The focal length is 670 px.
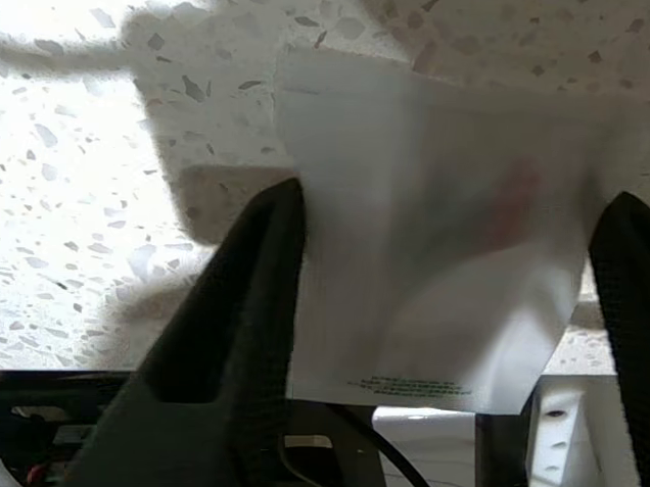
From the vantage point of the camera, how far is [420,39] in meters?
0.10

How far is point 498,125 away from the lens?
117 mm

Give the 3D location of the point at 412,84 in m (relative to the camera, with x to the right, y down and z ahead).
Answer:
(0.015, -0.027, 0.112)

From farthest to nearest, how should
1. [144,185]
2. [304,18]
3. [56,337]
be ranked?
1. [56,337]
2. [144,185]
3. [304,18]

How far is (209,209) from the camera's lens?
0.14 m

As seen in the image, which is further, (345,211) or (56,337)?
(56,337)

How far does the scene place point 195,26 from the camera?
10.6cm

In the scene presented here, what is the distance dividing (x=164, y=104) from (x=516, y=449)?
0.29 m

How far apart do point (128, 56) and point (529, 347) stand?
0.11 meters

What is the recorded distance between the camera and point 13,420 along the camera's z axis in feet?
1.30

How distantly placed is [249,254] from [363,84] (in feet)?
0.12

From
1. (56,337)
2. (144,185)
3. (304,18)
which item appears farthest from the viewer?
(56,337)

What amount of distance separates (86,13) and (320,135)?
0.04 meters

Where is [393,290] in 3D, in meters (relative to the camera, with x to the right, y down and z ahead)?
(0.016, 0.011, 0.149)

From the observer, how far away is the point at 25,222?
0.466 feet

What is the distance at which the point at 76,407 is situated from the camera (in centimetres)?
38.5

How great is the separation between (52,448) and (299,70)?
363 millimetres

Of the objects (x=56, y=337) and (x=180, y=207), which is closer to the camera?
(x=180, y=207)

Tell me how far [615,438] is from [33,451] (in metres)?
0.33

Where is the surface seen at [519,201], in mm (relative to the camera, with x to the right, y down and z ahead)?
(39, -8, 129)

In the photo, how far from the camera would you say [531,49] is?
0.336 feet

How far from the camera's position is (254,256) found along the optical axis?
0.12 m

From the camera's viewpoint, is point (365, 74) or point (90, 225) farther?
point (90, 225)
